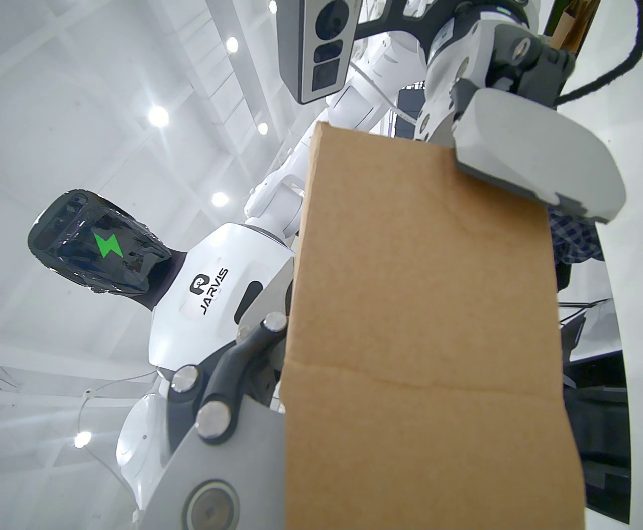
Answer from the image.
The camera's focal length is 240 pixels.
between pixel (x=271, y=95) and pixel (x=175, y=82) which is further from camera
Answer in JSON.
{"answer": "pixel (x=271, y=95)"}
checking depth order, pixel (x=282, y=229) or pixel (x=150, y=131) nearer the camera? Answer in JSON.
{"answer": "pixel (x=282, y=229)"}
For my depth test, please say which of pixel (x=255, y=177) and pixel (x=58, y=339) is the farther object. Answer in JSON.
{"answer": "pixel (x=255, y=177)"}
Camera-to-pixel (x=86, y=348) range? Report lengths in metres. Answer in JSON.
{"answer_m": 3.47}
Give the 3D distance separating pixel (x=150, y=131) and pixel (x=58, y=339). Report lengths in metres. Answer in JSON.
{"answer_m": 3.40}
